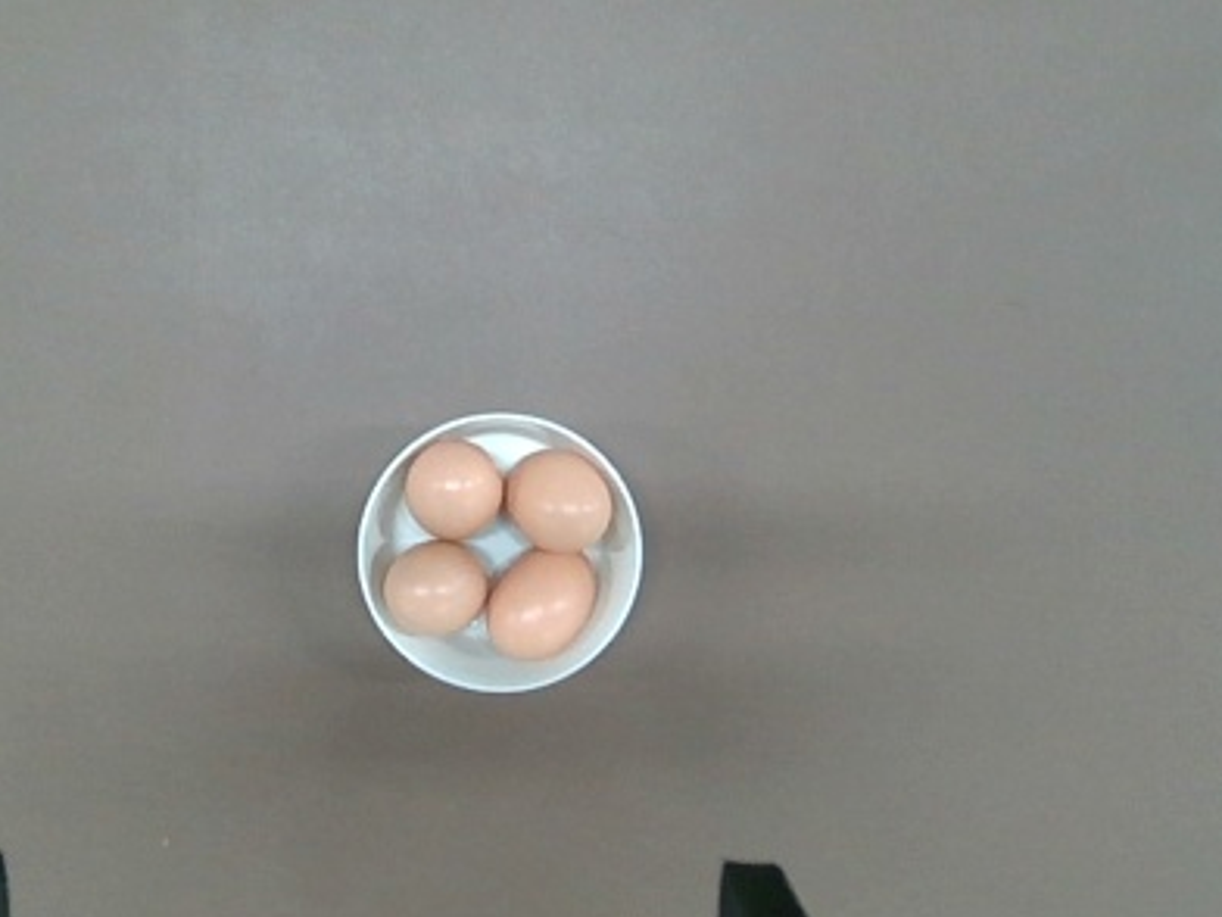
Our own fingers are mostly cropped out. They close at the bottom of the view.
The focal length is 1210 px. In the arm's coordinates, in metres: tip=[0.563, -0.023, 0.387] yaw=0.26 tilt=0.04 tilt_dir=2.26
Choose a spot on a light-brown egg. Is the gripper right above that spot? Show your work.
Light-brown egg: at (450, 481)
Where the gripper would land: (432, 524)
Error right in the image ~ 0.008 m
Error up in the image ~ 0.019 m
Image right, in the arm's axes = (cos(yaw), sin(yaw)) = (cos(0.26), sin(0.26)) = (0.966, 0.257)
Image up, in the arm's axes = (-sin(yaw), cos(yaw)) = (-0.257, 0.966)
Move = error right * image right + error up * image up = 0.008 * (0.966, 0.257) + 0.019 * (-0.257, 0.966) = (0.003, 0.020) m
Target = tip + move = (0.563, -0.023) + (0.003, 0.020) = (0.566, -0.003) m
Length of the move = sqrt(0.003**2 + 0.020**2) = 0.02022 m
Lined up (within 0.02 m)? 0.02022 >= 0.02, so no
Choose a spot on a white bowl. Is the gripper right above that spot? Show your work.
White bowl: at (462, 659)
Where the gripper would land: (432, 524)
Error right in the image ~ 0.012 m
Error up in the image ~ -0.060 m
Image right, in the arm's axes = (cos(yaw), sin(yaw)) = (cos(0.26), sin(0.26)) = (0.966, 0.257)
Image up, in the arm's axes = (-sin(yaw), cos(yaw)) = (-0.257, 0.966)
Move = error right * image right + error up * image up = 0.012 * (0.966, 0.257) + (-0.060) * (-0.257, 0.966) = (0.027, -0.055) m
Target = tip + move = (0.563, -0.023) + (0.027, -0.055) = (0.590, -0.078) m
Length of the move = sqrt(0.027**2 + (-0.055)**2) = 0.061 m
Lined up (within 0.02 m)? 0.061 >= 0.02, so no
